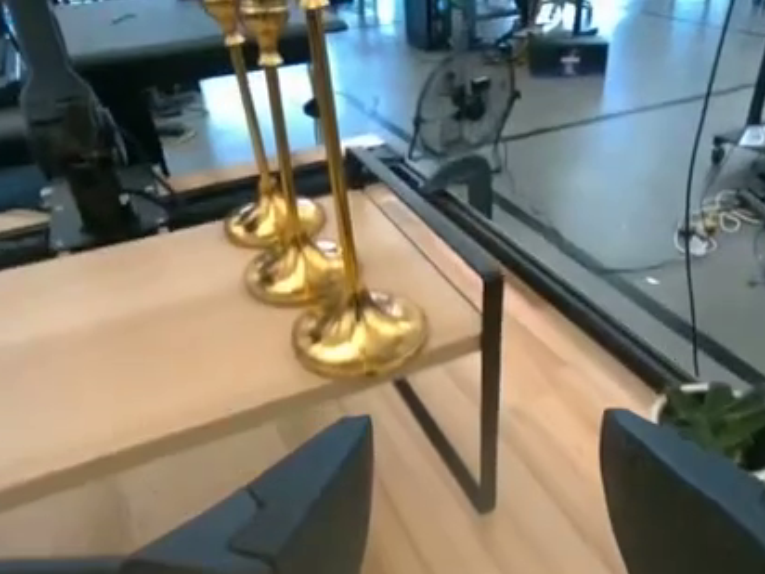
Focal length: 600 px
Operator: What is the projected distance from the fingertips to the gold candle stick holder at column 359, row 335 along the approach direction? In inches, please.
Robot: 6.6 in
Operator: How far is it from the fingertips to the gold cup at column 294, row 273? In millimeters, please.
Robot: 244 mm
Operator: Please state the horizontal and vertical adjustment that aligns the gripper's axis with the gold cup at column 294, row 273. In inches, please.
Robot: left 3.5 in; down 1.2 in
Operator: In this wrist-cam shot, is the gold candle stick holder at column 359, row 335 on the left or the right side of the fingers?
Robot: left
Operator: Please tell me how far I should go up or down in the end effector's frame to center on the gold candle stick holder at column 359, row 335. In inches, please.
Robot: down 1.8 in
